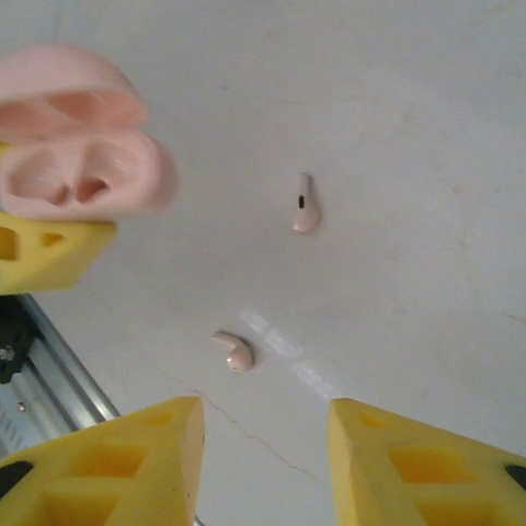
### aim check on the lid at (x=56, y=88), tolerance 30 millimetres
(Y/N)
N

### How far away does the lid at (x=56, y=88) sit from the point where this was shot? No need to be exact. Spell it out.
ninety-three millimetres

### Which direction, left or right, aligns the end effector with the earbud at (x=307, y=216)?
right

